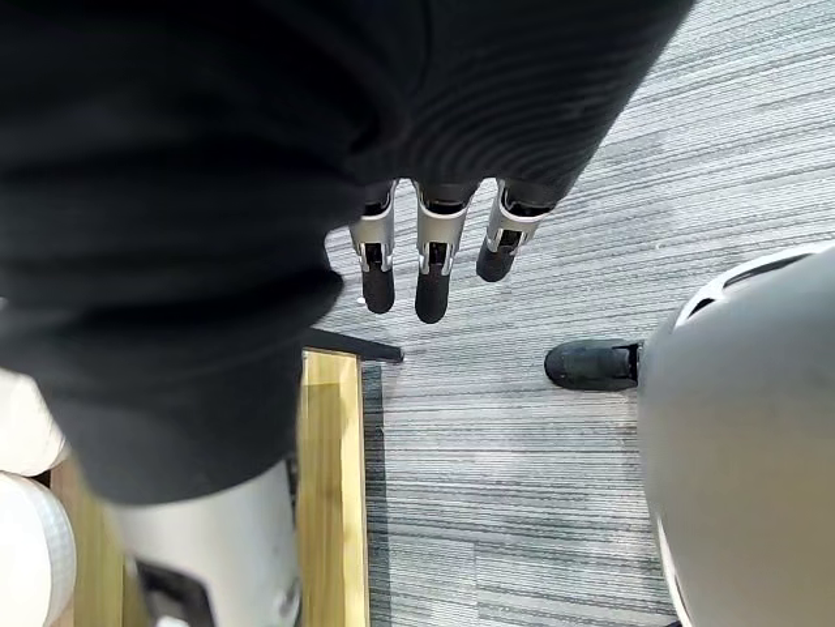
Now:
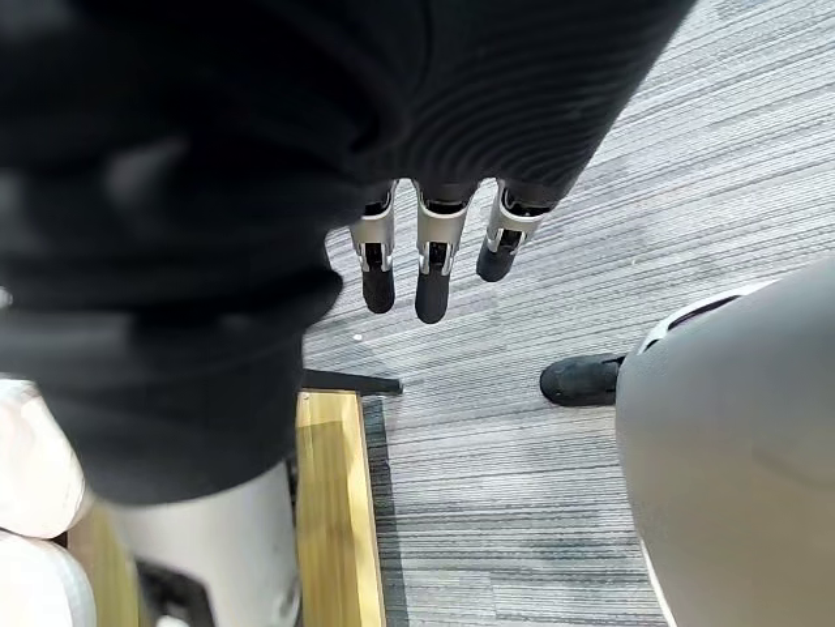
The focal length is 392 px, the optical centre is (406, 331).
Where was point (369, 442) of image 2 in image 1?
[366, 407]
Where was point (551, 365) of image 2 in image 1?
[558, 346]
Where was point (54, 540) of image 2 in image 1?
[35, 478]
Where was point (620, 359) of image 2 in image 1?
[632, 346]
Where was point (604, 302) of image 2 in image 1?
[621, 286]
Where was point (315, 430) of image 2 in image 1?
[312, 390]
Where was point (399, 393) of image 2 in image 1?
[400, 361]
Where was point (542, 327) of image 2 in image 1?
[553, 306]
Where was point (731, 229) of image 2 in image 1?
[764, 220]
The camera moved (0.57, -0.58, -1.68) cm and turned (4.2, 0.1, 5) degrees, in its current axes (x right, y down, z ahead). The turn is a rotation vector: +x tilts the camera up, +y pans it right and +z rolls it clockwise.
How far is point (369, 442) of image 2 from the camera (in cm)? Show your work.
Match in image 1: (366, 407)
Lens distortion: small
With the camera's turn undone = (366, 407) rotated by (-4.2, -0.1, -5) degrees = (373, 441)
Disparity in x = 373 - 369 = 4 px, too small to triangulate
Estimated depth ≈ 65.8 cm
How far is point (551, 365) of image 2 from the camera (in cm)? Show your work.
Match in image 1: (558, 346)
Lens distortion: small
With the camera's turn undone = (558, 346) rotated by (-4.2, -0.1, -5) degrees = (560, 361)
Disparity in x = 560 - 551 = 9 px, too small to triangulate
Estimated depth ≈ 55.0 cm
